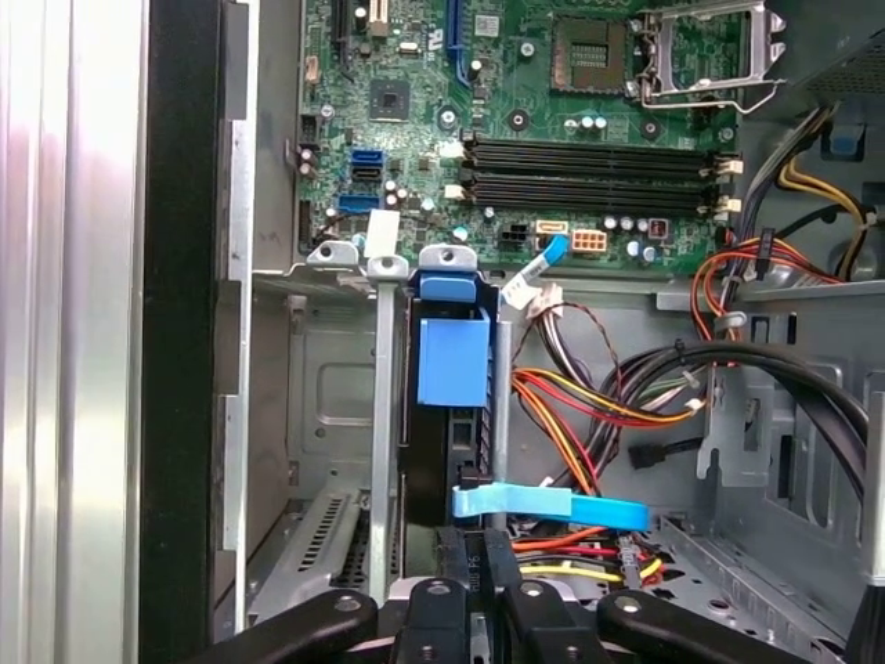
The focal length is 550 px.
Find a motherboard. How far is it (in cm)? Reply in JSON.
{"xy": [490, 121], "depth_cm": 30.0}
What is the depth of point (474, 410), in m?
0.168
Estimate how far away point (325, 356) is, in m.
0.315
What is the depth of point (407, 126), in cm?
29.9
